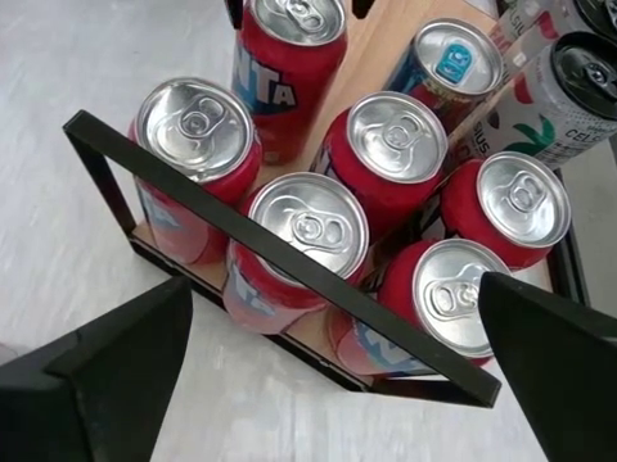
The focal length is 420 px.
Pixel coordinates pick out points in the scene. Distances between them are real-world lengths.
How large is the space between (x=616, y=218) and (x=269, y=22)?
1.770 meters

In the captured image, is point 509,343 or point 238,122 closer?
point 509,343

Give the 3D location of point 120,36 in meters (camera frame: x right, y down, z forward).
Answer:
(-0.180, -0.186, 0.390)

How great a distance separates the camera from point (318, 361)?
12.15 inches

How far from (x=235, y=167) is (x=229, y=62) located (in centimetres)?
26.6

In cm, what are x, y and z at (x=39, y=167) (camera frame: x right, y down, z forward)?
(-21.8, -5.1, 32.7)

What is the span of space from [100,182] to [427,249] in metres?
0.168

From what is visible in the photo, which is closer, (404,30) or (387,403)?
(387,403)

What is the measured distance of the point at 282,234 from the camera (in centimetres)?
18.1

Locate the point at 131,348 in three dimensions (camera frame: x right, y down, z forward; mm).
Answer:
(-31, 20, 71)

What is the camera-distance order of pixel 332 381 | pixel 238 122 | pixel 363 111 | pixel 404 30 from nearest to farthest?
1. pixel 238 122
2. pixel 363 111
3. pixel 332 381
4. pixel 404 30

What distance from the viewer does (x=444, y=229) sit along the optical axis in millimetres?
233

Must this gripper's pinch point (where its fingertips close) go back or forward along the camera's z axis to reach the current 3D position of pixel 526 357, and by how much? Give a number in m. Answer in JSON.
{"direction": "back", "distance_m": 0.018}

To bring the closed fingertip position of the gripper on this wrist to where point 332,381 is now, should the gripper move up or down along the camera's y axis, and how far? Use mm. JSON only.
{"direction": "down", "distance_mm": 98}

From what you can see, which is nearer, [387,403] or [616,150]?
[387,403]

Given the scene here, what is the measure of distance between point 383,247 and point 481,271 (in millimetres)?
81

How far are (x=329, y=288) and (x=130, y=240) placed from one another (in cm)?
18.9

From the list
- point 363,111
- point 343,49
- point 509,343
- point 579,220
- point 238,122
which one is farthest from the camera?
point 579,220

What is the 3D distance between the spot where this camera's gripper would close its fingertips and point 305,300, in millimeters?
74

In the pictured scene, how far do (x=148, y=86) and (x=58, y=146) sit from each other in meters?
0.096

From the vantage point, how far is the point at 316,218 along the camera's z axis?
0.612ft

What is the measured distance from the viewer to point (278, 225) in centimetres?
18.2

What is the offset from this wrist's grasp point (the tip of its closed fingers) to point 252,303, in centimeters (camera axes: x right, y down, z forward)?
(-3.4, 1.7, 9.6)

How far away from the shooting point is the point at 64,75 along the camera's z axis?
0.361 metres

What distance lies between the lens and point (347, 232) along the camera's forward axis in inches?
7.38

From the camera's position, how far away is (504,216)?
215mm

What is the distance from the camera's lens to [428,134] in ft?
0.718
